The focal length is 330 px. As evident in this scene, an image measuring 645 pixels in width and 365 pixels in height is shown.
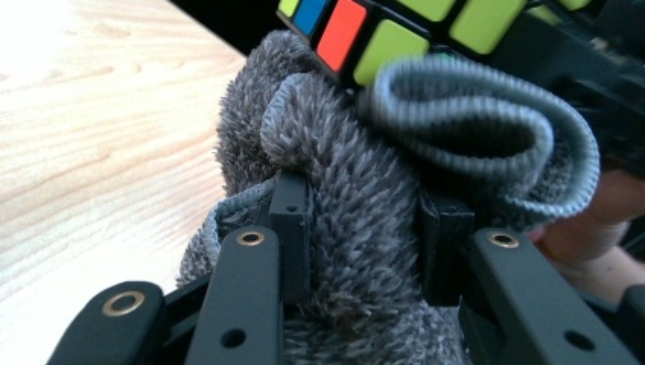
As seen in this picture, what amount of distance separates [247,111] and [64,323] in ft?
0.40

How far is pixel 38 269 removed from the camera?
0.15 meters

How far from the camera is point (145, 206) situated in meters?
0.21

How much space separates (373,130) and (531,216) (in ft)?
0.14

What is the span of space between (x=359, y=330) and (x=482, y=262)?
0.04m

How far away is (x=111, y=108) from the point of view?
26.2 centimetres

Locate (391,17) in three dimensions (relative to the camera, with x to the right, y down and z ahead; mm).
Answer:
(18, -43, 86)

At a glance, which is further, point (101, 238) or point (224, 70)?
point (224, 70)

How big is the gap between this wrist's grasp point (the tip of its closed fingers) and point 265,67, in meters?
0.06

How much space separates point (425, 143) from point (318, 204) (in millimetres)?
31

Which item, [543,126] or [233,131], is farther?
[233,131]

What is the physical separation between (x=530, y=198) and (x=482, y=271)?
30 millimetres

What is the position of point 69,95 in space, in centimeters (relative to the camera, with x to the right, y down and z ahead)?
(-19.1, -6.6, 24.7)

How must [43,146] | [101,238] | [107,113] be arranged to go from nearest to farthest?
1. [101,238]
2. [43,146]
3. [107,113]

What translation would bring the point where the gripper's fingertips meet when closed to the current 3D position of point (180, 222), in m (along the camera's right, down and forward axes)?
(-0.102, 0.024, 0.102)

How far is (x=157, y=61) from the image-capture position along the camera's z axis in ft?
1.18

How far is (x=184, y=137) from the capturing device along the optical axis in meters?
0.28

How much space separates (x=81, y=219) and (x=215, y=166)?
0.11 m

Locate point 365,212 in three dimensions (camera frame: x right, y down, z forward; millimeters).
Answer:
(11, 7, 81)

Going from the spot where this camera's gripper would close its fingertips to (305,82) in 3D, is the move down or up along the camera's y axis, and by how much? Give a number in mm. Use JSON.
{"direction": "up", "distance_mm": 30}

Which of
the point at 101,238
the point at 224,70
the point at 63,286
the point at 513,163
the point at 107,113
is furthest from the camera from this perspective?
the point at 224,70

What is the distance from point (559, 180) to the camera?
0.267ft

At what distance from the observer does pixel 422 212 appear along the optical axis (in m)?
0.08

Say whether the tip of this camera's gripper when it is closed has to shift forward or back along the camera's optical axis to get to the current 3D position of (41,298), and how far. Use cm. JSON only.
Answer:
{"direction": "forward", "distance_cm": 3.2}

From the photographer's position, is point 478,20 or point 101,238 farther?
point 101,238

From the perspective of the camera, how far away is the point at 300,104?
0.296ft

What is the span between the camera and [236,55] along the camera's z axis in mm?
498
